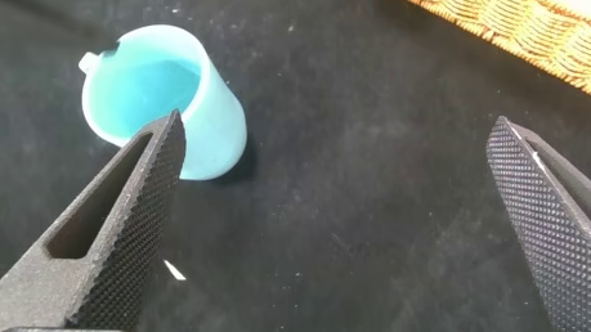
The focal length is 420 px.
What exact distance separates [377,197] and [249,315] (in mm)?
115

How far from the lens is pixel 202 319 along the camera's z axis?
28.3 centimetres

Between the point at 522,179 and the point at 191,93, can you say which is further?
the point at 191,93

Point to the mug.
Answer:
[165,101]

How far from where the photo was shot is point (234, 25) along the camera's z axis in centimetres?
35.7

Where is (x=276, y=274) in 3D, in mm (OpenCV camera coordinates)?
(-13, 72, 282)

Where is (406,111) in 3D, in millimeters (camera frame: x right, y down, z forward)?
(80, -40, 298)

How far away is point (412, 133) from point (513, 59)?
0.091 meters

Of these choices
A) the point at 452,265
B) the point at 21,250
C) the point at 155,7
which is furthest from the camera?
the point at 155,7

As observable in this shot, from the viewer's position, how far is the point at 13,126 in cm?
37.5

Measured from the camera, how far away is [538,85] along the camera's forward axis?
282 mm

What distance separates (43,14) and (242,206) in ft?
0.554

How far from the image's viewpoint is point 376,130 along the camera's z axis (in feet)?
0.979

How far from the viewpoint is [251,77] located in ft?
1.101

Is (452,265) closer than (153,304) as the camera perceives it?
Yes

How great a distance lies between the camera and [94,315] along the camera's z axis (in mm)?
75

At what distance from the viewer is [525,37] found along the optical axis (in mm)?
274

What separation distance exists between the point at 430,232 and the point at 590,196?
17.8cm
